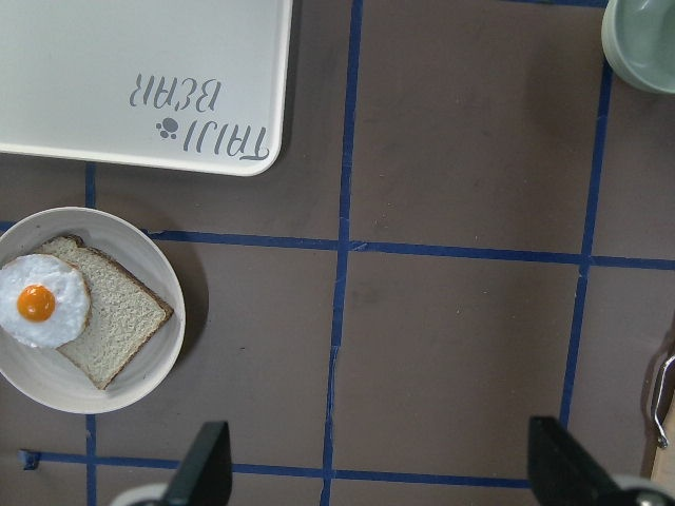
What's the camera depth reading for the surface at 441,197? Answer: Measured from the camera, the surface at 441,197 is 469mm away.
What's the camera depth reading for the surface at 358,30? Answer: Measured from the camera, the surface at 358,30 is 449mm away.
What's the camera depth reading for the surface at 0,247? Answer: Measured from the camera, the surface at 0,247 is 451mm away.
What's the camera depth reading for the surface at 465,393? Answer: Measured from the camera, the surface at 465,393 is 495mm away.
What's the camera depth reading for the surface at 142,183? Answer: Measured from the camera, the surface at 142,183 is 468mm away.
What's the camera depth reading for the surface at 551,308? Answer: Measured from the camera, the surface at 551,308 is 484mm away.
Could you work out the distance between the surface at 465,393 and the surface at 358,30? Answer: The surface at 358,30 lies at a distance from the surface at 465,393 of about 369mm.
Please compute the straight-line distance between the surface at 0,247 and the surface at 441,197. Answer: The real-world distance between the surface at 0,247 and the surface at 441,197 is approximately 416mm.
